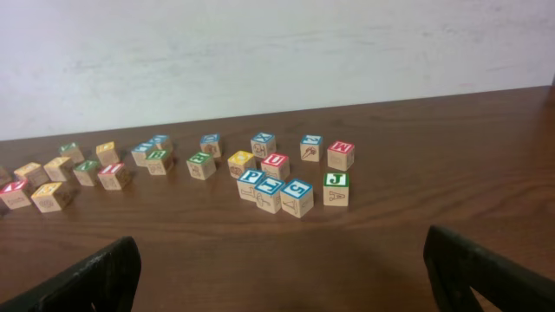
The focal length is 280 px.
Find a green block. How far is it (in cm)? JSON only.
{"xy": [336, 180], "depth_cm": 34.6}
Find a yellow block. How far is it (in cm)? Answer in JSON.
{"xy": [241, 156], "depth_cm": 41.9}
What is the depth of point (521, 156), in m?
0.394
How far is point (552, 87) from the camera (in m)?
0.572
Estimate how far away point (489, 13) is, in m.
0.517
